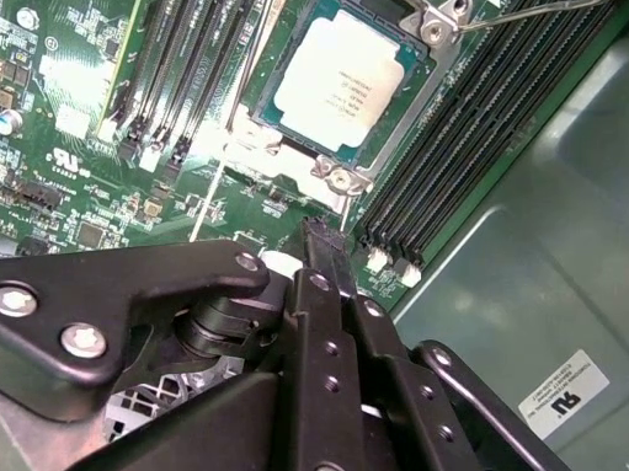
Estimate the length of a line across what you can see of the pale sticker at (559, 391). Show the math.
Actual span ≈ 1.4 cm
Edge pixels: (548, 379), (576, 411)
Span in pixels = √((576 - 548)² + (411 - 379)²) = 43 px
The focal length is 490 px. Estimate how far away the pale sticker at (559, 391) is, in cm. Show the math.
Depth = focal length × actual span / span in pixels = 490 × 1.4 / 43 = 16.0 cm
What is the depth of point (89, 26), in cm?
19.3
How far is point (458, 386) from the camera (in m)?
0.113
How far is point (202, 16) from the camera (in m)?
0.188
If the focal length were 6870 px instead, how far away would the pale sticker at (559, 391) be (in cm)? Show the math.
Depth = focal length × actual span / span in pixels = 6870 × 1.4 / 43 = 223.7 cm
